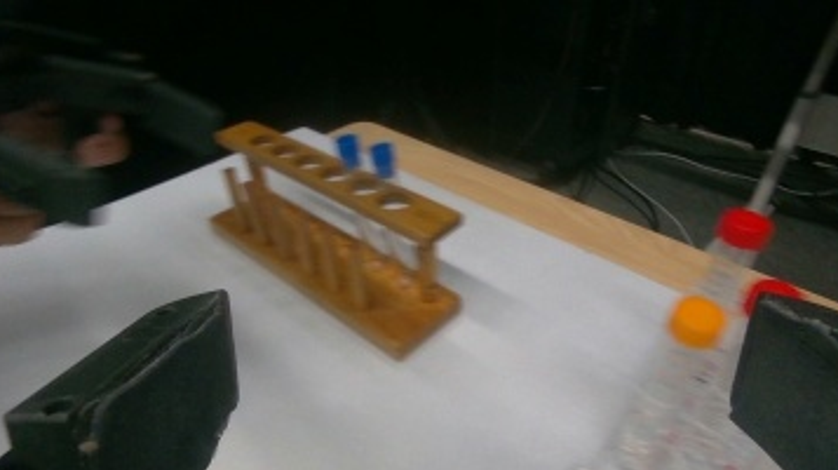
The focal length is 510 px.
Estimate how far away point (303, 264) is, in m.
0.386
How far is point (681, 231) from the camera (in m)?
1.528
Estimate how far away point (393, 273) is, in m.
0.394
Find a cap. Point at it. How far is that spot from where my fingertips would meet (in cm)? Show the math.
Where the fingertips would meet: at (471, 311), depth ~ 11.2 cm
Cap: at (695, 323), depth ~ 20.1 cm
Forward = object depth - fingertip depth = 20.1 - 11.2 = 8.9 cm
Right of the fingertips ~ 9.6 cm
Down from the fingertips ~ 1.0 cm
Straight-line distance = sqrt(forward**2 + right**2 + down**2) = sqrt(8.9**2 + 9.6**2 + 1.0**2) = 13.1 cm
